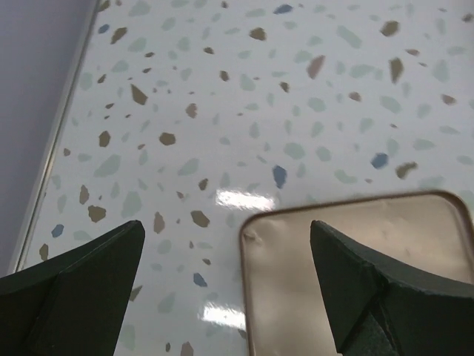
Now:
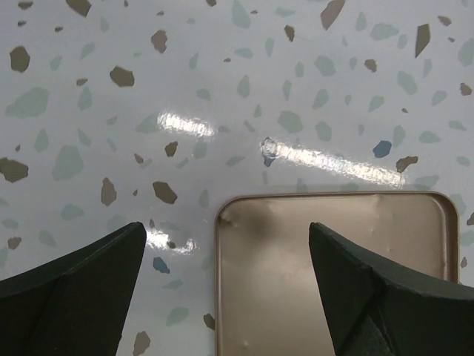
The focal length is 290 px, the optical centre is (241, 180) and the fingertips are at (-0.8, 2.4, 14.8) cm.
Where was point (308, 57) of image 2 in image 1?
[301, 100]
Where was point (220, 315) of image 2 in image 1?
[250, 324]
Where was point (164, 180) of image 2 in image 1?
[199, 209]
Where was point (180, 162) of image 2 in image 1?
[210, 194]
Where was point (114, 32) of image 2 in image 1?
[162, 111]
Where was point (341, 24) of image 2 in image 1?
[324, 73]
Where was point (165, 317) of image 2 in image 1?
[205, 328]
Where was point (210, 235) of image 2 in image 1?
[237, 250]
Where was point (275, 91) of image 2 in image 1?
[279, 130]
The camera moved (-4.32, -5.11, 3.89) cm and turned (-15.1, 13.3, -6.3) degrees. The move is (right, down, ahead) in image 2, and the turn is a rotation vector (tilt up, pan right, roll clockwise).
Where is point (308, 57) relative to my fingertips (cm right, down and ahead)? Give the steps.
Match in image 1: (301, 100)
Lens distortion: small
Corrected for the turn = (301, 100) rotated by (15.1, -13.3, 6.3) degrees = (249, 17)
Shift in x = 249 - 308 = -59 px
Pixels from centre = 249 - 241 = 8 px
Depth = (focal length * move right - pixels from centre * move ahead) / shift = (290 * (-4.32) - 8 * 3.89) / (-59) = (-1252.8 - 31.12) / (-59) = -1283.92 / (-59) = 21.8 cm
Right of the camera = (x - centre x) * depth / focal length = (308 - 241) * 21.8 / 290 = 5.0 cm
Down from the camera = (y - centre y) * depth / focal length = (57 - 180) * 21.8 / 290 = -9.2 cm
Offset = (right, down, depth) - fingertips = (5.0, -9.2, 21.8) - (-0.8, 2.4, 14.8) = (5.8, -11.6, 7.0) cm
Would closing now pinch that exact spot? no
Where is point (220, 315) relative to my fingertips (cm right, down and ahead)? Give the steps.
Match in image 1: (250, 324)
Lens distortion: small
Corrected for the turn = (250, 324) rotated by (15.1, -13.3, 6.3) degrees = (173, 237)
Shift in y = 237 - 315 = -78 px
Pixels from centre = 237 - 180 = 57 px
Depth = (focal length * move down - pixels from centre * move ahead) / shift = (290 * (-5.11) - 57 * 3.89) / (-78) = (-1481.9 - 221.73) / (-78) = -1703.63 / (-78) = 21.8 cm
Right of the camera = (x - centre x) * depth / focal length = (220 - 241) * 21.8 / 290 = -1.6 cm
Down from the camera = (y - centre y) * depth / focal length = (315 - 180) * 21.8 / 290 = 10.1 cm
Offset = (right, down, depth) - fingertips = (-1.6, 10.1, 21.8) - (-0.8, 2.4, 14.8) = (-0.8, 7.7, 7.0) cm
Would closing now pinch that exact spot? no
